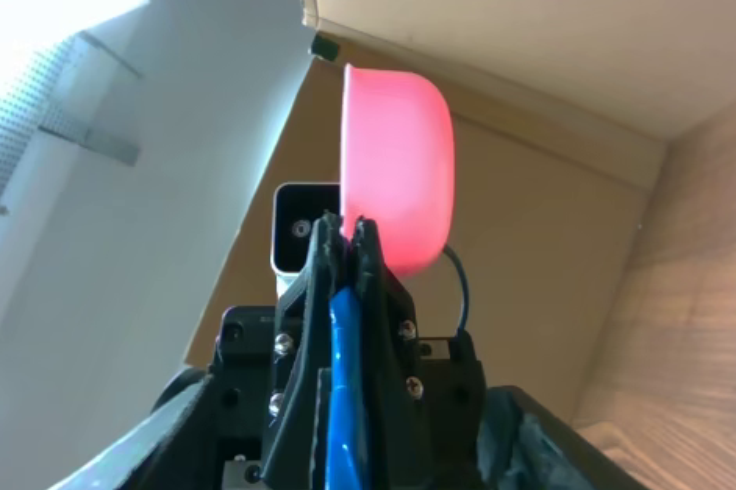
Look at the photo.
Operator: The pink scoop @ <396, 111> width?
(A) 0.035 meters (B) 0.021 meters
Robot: A
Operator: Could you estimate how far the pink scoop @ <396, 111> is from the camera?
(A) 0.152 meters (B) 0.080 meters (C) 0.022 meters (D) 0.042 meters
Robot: A
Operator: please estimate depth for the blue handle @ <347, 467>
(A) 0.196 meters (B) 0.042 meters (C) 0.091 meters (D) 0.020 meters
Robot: C
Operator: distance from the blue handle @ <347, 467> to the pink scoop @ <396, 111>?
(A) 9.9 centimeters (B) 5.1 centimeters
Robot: A
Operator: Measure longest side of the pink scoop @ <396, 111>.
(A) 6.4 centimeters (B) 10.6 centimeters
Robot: A
